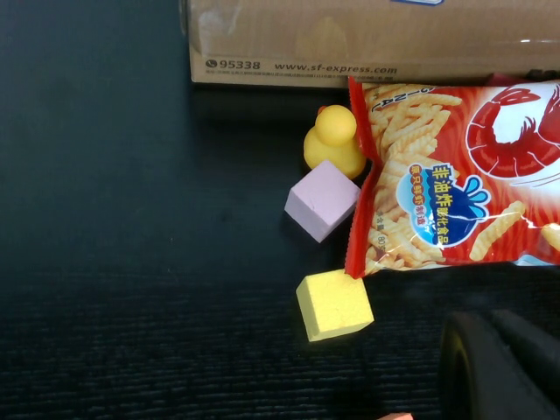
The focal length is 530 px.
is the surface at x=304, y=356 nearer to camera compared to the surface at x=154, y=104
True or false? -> true
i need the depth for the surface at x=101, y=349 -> ~32.4 cm
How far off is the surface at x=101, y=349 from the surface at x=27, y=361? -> ~4.2 cm
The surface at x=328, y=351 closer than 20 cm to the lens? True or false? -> false
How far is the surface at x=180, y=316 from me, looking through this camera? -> ~33.7 cm
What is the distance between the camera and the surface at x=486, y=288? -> ~36.8 cm
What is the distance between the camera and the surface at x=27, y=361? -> ~31.7 cm
